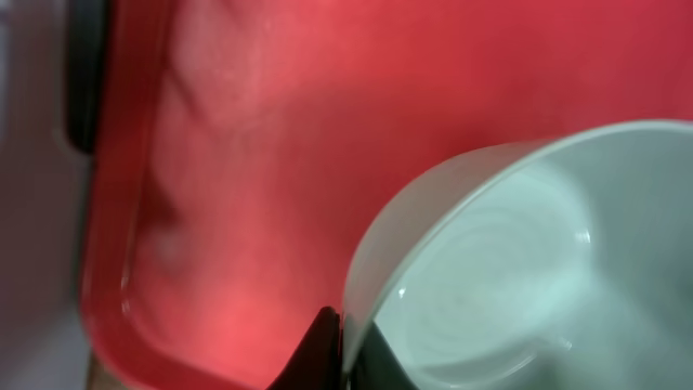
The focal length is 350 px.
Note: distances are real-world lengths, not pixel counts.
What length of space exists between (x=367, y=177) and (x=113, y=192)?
0.128m

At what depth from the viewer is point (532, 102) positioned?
14.8 centimetres

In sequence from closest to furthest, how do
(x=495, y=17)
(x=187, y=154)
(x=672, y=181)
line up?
(x=672, y=181)
(x=495, y=17)
(x=187, y=154)

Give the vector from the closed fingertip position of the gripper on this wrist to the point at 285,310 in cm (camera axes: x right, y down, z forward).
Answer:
(-2.9, 2.5, 8.4)

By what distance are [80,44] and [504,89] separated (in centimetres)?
18.1

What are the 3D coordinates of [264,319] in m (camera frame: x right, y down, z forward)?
(-0.041, 0.065, 0.181)

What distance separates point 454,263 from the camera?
0.371ft

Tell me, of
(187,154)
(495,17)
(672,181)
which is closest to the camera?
(672,181)

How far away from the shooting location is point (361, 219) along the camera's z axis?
167 millimetres

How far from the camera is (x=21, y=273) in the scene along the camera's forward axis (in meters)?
0.151

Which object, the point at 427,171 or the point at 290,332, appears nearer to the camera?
the point at 427,171

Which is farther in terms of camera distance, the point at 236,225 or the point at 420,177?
the point at 236,225

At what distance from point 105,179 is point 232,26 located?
0.097 metres

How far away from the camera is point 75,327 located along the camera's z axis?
0.186 m

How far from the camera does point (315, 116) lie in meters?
0.163

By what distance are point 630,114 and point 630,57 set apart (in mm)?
22

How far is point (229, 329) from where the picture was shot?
7.31 inches

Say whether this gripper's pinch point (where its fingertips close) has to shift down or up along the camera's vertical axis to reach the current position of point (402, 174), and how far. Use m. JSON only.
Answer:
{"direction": "up", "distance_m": 0.043}

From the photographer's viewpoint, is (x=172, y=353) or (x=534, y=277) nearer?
(x=534, y=277)

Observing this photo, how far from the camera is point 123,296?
190 mm

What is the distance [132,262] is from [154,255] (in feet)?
0.046

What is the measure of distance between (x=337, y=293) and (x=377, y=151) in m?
0.072

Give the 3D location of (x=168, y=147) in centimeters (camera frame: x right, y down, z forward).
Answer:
(-8.8, -2.3, 17.6)

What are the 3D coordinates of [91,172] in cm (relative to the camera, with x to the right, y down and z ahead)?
(-12.2, -1.0, 16.8)

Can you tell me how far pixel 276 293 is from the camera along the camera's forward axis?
179 mm

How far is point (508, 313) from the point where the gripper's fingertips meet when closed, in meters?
0.061

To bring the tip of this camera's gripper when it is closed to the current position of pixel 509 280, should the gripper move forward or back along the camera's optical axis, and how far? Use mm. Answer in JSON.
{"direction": "forward", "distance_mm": 21}
